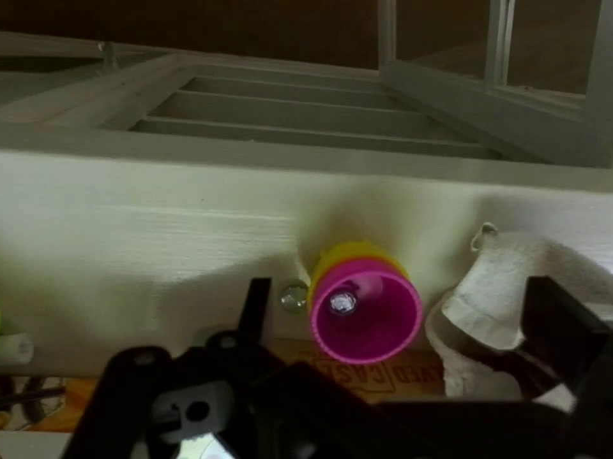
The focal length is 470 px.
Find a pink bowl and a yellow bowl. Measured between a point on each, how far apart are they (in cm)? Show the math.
Pink bowl: at (374, 331), depth ≈ 25.7 cm
Yellow bowl: at (355, 249), depth ≈ 26.1 cm
Gap in the image plane ≈ 4.6 cm
Depth gap = 26.1 - 25.7 = 0.4 cm
Distance = √(gap in the image plane² + depth gap²) = √(4.6² + 0.4²) = 4.6 cm
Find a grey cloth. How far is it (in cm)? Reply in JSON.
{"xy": [565, 262], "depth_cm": 27.0}
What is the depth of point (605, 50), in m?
0.40
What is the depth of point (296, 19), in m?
1.21
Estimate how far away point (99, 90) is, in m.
0.56
